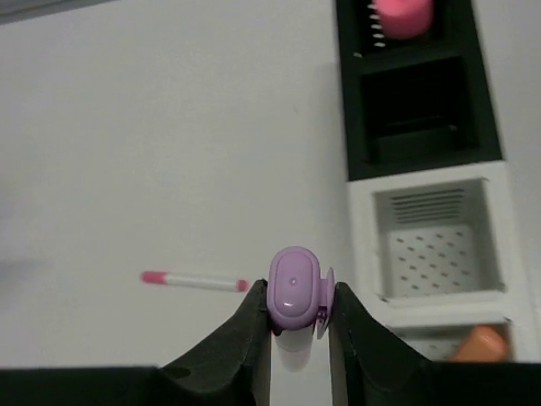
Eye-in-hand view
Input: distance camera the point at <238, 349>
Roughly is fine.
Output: 9 cm
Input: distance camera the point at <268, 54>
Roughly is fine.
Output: 53 cm
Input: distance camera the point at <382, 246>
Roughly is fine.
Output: 31 cm
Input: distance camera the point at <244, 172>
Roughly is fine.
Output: 49 cm
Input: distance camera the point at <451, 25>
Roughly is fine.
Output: 32 cm
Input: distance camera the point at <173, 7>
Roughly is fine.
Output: 61 cm
